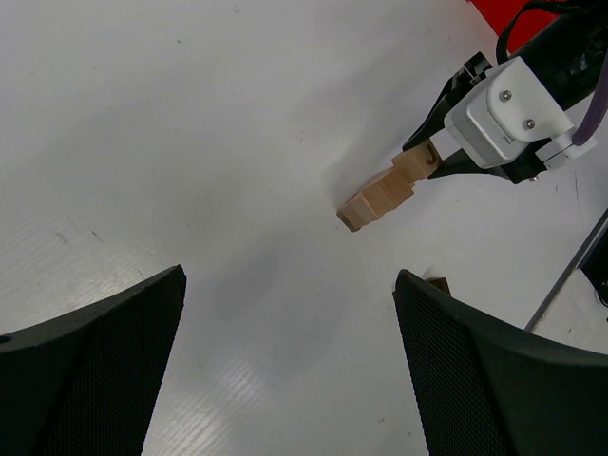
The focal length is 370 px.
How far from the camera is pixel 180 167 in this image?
38.6 centimetres

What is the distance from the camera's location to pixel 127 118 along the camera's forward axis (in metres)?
0.376

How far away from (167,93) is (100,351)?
362 mm

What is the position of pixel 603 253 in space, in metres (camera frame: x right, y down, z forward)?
(0.463, 0.035, 0.565)

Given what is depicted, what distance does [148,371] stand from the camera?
0.384 ft

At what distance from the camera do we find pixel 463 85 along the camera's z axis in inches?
10.94

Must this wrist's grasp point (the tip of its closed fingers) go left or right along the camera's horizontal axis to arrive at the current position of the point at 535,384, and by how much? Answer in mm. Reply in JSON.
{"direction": "right", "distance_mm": 42}

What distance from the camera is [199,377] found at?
0.361 m

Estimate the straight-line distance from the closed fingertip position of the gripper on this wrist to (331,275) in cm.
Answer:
27.8

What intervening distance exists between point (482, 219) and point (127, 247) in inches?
17.43

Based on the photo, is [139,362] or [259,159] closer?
[139,362]

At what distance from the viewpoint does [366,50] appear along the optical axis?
0.486m

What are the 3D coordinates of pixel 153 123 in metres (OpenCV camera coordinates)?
(-0.154, -0.110, 0.383)

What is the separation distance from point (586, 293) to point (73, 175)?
0.687m

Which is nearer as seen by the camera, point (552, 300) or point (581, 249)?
point (552, 300)

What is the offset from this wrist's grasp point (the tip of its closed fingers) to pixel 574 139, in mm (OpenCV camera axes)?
(140, -63, 32)

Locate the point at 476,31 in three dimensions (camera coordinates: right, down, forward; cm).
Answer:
(26.5, -30.3, 56.0)

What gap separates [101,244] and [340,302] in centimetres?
25.4

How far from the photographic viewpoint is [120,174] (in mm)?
365

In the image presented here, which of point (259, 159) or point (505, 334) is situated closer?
point (505, 334)

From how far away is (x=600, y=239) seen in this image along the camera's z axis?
576 mm

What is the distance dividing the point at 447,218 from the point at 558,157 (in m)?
0.308

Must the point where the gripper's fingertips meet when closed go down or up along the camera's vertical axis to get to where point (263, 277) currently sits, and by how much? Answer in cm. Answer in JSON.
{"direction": "down", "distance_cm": 3.3}

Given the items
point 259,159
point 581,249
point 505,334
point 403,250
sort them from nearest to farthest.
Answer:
point 505,334
point 259,159
point 403,250
point 581,249

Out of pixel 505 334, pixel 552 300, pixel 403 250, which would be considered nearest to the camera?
pixel 505 334

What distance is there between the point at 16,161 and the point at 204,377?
0.879ft

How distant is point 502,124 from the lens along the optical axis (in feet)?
0.644
